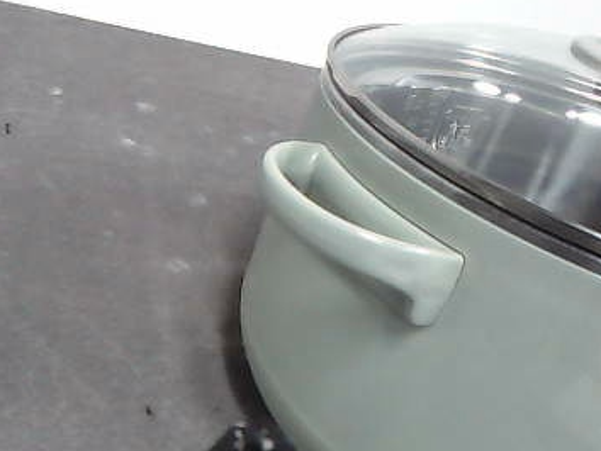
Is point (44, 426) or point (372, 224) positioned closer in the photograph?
point (372, 224)

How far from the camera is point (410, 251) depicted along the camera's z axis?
0.219m

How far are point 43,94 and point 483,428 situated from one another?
1.395 feet

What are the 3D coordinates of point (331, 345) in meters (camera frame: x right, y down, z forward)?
(0.011, 0.040, 0.258)

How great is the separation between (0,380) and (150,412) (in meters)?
0.060

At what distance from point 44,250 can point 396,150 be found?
211mm

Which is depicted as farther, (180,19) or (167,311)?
(180,19)

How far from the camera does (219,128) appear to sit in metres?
0.588

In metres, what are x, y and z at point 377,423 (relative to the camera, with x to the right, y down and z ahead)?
(0.025, 0.064, 0.247)

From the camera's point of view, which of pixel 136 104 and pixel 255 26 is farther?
pixel 255 26

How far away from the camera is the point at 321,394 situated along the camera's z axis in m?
0.263

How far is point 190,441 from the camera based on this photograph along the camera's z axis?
11.58 inches

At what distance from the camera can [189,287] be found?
1.268ft

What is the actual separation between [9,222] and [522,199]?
10.78 inches

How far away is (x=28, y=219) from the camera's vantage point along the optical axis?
1.307 ft

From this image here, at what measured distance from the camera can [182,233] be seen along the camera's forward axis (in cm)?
43.3

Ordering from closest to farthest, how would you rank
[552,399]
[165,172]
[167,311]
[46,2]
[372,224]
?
[552,399] → [372,224] → [167,311] → [165,172] → [46,2]

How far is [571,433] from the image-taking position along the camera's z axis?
0.709 ft

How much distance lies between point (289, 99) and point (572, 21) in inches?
14.51

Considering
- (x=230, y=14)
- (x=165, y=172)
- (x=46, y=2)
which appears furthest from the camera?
(x=230, y=14)

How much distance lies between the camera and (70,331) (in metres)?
0.330

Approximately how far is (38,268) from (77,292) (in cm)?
2.5

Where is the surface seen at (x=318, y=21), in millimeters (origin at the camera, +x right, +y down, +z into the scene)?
(17, -207, 809)
